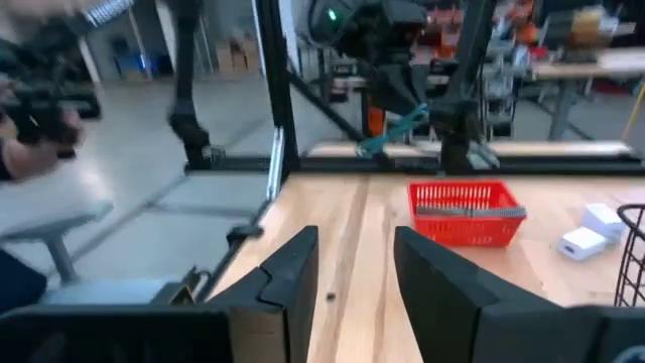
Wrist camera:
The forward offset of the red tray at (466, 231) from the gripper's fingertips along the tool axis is 30.9 centimetres.
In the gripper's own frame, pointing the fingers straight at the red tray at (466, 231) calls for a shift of 18.6 centimetres to the right and 16.8 centimetres down.
